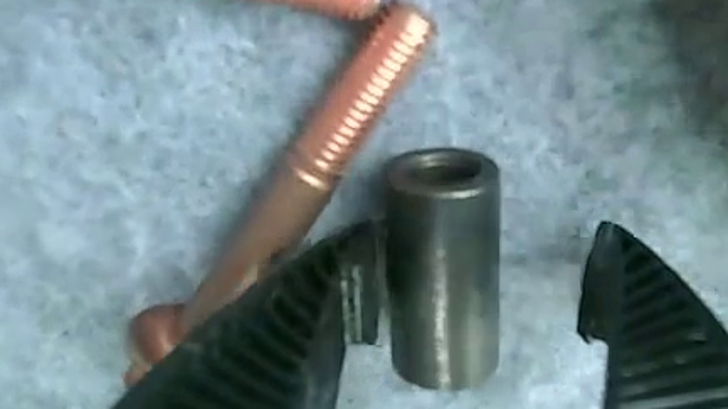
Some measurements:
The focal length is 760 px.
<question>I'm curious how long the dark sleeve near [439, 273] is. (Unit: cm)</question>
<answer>3.6 cm.</answer>
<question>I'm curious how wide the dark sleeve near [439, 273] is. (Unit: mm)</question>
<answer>16 mm.</answer>
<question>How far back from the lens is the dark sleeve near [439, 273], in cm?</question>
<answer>10.7 cm.</answer>
